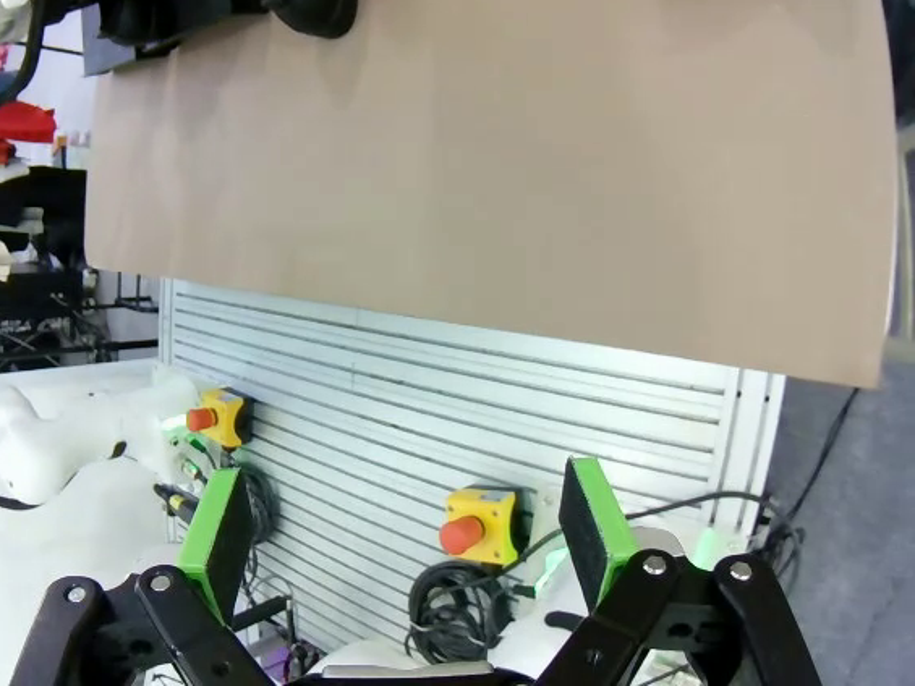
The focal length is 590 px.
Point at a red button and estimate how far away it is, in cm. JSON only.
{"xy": [459, 533], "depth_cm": 59.2}
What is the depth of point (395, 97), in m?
0.56
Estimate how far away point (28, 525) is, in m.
1.25
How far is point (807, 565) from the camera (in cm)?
104.3
